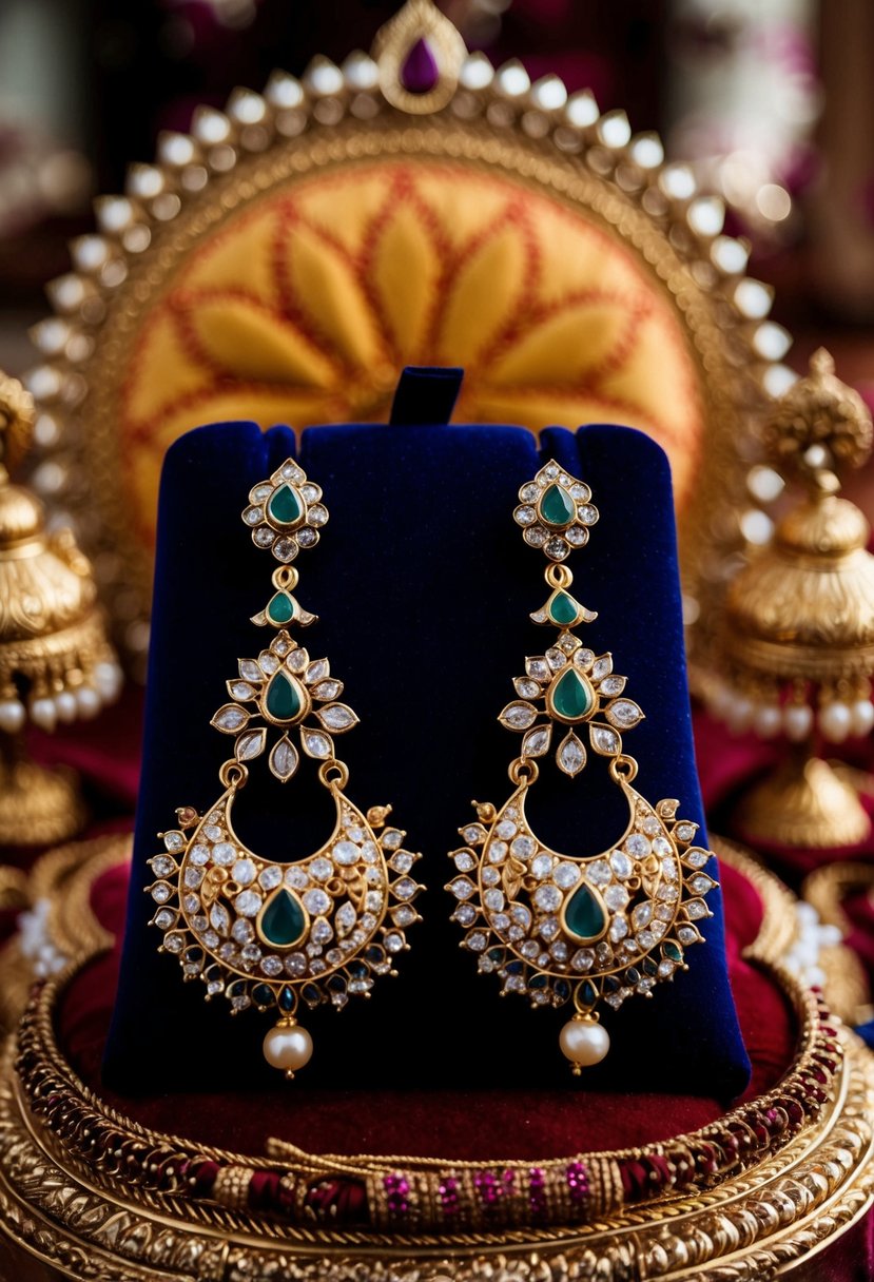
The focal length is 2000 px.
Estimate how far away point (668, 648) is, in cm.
30.2
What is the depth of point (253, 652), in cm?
29.9
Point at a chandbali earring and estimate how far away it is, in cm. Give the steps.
Position in the image: (249, 890)
Edge pixels: (290, 459), (290, 1074)
Span in the image = 1074 − 459 = 615 px
True span ≈ 9.0 cm
Distance from the camera = focal length × true span / span in the image = 2000 × 9.0 / 615 = 29.3 cm
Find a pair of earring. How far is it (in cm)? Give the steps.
Position in the image: (372, 859)
Edge pixels: (182, 808), (705, 854)
Span in the image = √((705 − 182)² + (854 − 808)²) = 525 px
True span ≈ 7.7 cm
Distance from the camera = focal length × true span / span in the image = 2000 × 7.7 / 525 = 29.3 cm
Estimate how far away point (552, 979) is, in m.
0.291
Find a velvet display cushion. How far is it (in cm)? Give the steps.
Position in the image: (413, 739)
Edge pixels: (397, 426), (433, 1082)
Span in the image = √((433 − 397)² + (1082 − 426)²) = 657 px
True span ≈ 9.8 cm
Distance from the camera = focal length × true span / span in the image = 2000 × 9.8 / 657 = 29.8 cm
